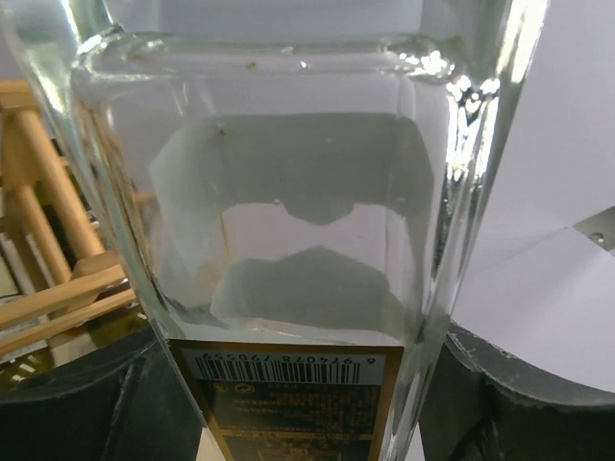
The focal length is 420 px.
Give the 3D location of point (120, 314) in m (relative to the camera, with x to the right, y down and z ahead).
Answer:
(-0.160, 0.072, 0.366)

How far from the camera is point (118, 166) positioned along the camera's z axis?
66 mm

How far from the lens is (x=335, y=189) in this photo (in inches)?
2.60

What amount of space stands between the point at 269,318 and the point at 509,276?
1105 millimetres

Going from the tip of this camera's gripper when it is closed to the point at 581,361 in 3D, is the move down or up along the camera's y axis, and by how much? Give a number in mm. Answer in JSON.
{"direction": "down", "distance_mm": 254}

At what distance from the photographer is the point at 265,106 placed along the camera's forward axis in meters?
0.061

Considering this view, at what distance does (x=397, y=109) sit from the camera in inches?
2.37

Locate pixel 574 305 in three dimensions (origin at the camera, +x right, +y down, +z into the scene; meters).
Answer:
(0.622, 0.176, 0.921)

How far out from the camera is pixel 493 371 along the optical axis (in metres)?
0.077

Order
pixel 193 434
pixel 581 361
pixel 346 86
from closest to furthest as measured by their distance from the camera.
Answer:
pixel 346 86 < pixel 193 434 < pixel 581 361

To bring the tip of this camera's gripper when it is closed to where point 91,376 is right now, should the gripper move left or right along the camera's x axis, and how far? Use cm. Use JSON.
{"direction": "left", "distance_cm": 4.1}

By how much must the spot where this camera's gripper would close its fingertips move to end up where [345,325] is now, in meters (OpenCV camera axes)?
(0.005, -0.007, -0.070)

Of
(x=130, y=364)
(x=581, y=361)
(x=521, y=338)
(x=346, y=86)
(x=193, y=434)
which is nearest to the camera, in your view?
(x=346, y=86)

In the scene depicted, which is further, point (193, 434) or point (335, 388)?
point (193, 434)

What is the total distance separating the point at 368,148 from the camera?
6.3 cm

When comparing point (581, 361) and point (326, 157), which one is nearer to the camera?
point (326, 157)

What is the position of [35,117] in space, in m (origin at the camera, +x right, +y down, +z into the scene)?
(-0.158, -0.066, 0.251)

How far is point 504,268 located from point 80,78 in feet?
3.774

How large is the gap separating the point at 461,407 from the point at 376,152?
5.3cm

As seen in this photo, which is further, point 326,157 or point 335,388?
point 335,388

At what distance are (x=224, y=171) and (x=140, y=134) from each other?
0.013 meters

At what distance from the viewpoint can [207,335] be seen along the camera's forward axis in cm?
8.0

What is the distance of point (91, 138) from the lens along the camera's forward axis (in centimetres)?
6.5

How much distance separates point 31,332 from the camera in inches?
11.61

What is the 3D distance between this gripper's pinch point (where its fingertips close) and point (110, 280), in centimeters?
14.1

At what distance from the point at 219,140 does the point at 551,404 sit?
58 millimetres

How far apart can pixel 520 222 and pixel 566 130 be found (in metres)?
0.246
